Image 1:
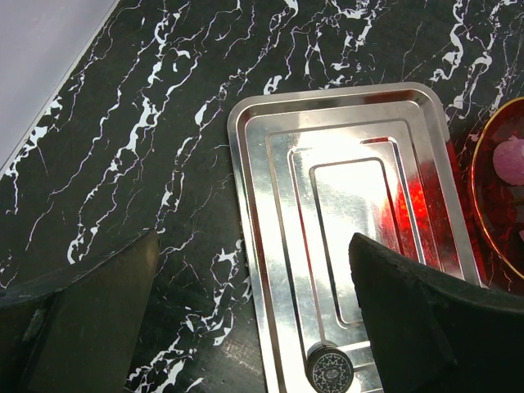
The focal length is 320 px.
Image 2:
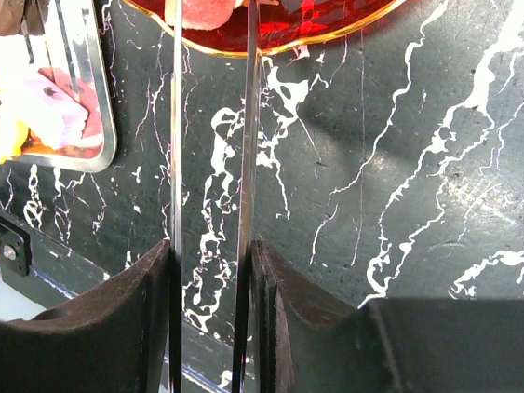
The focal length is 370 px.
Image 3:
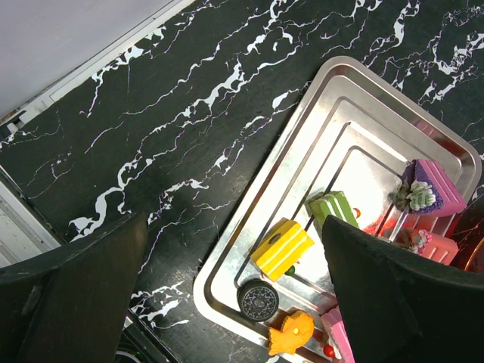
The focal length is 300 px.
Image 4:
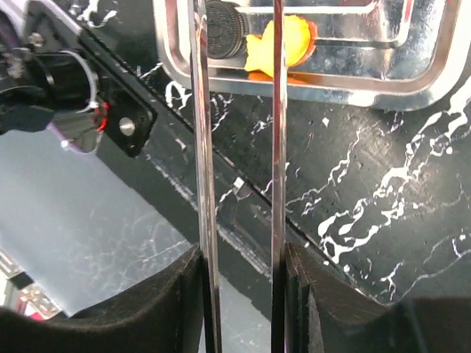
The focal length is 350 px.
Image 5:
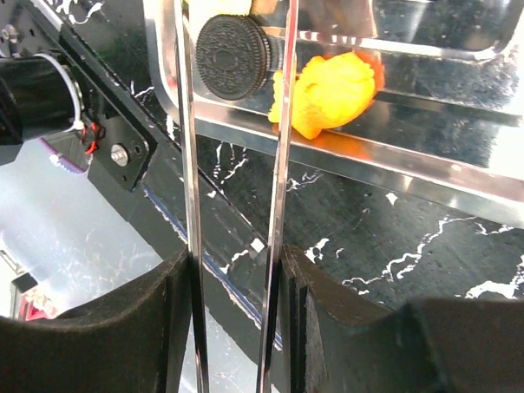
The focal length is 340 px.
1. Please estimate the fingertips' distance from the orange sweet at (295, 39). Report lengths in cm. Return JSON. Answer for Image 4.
{"result_cm": 19.0}
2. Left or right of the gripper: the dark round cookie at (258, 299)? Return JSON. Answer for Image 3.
{"result": "right"}
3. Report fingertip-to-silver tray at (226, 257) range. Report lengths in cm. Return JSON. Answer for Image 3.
{"result_cm": 20.1}
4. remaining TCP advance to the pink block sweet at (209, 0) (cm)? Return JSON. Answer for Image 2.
{"result_cm": 10.1}
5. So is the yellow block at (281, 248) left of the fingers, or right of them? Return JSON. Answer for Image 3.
{"result": "right"}
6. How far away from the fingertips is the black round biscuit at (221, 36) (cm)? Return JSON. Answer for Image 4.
{"result_cm": 21.7}
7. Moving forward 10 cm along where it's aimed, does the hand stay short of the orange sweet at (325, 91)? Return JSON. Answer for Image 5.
{"result": false}
